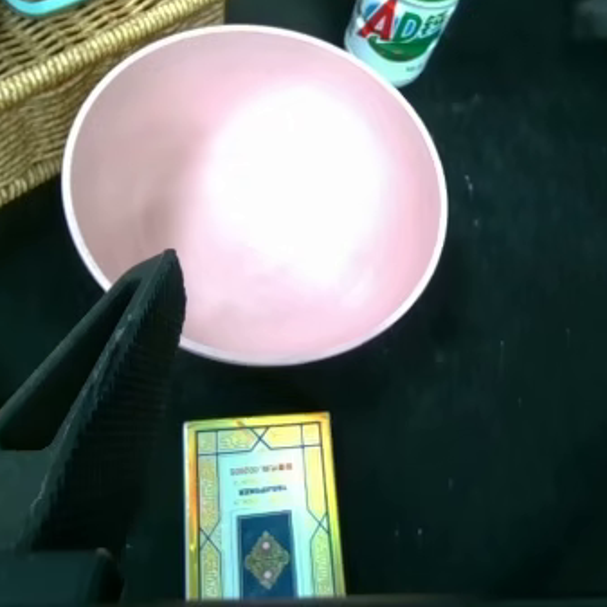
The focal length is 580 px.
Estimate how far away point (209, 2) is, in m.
0.260
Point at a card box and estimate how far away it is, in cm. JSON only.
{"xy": [258, 510], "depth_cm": 23.1}
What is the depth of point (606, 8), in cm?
23.9
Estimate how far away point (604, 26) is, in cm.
24.2
